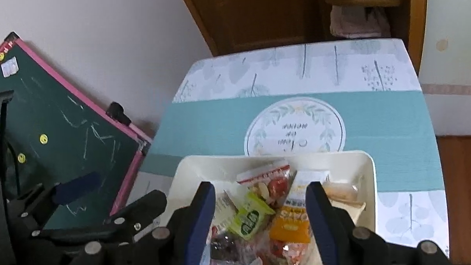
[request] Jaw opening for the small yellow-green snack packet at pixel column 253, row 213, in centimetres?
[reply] about 4.2 cm
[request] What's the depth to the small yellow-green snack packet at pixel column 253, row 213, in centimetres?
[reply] about 32.3 cm
